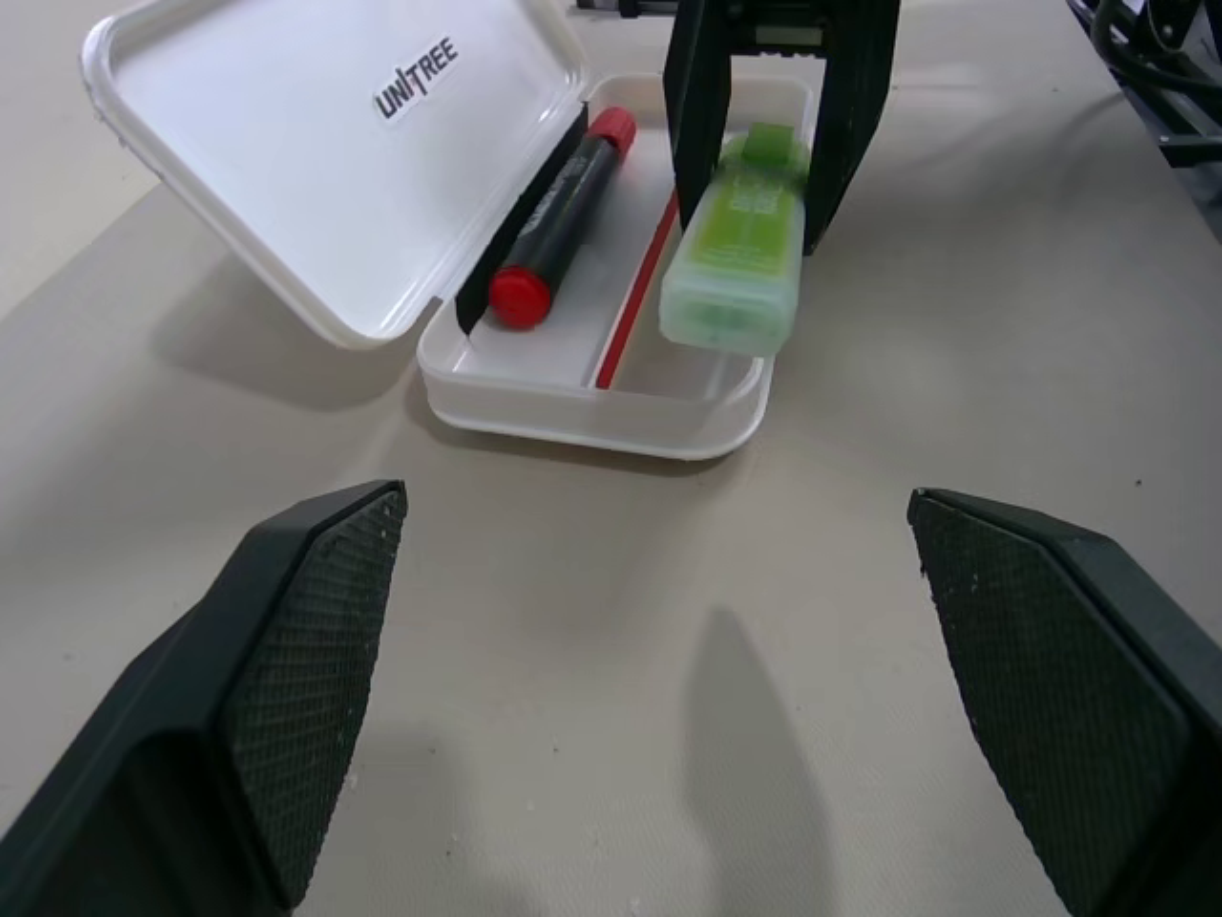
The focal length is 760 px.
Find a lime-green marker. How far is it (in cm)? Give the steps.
Pixel: (736, 268)
Opposite edges: (687, 227), (800, 246)
Size in the image = √((800 - 687)² + (246 - 227)²) = 115 px
Physical size ≈ 2.4 cm
Distance = focal length · physical size / size in the image = 760 · 2.4 / 115 = 15.9 cm
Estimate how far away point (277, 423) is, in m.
0.212
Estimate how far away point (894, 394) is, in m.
0.193
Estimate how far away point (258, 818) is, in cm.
6.1
